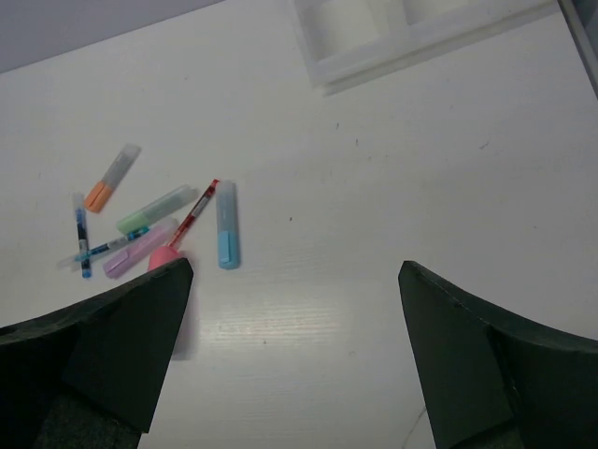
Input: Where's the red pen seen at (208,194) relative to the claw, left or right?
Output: Left.
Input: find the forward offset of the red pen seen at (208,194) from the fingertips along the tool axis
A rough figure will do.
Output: Around 27 cm.
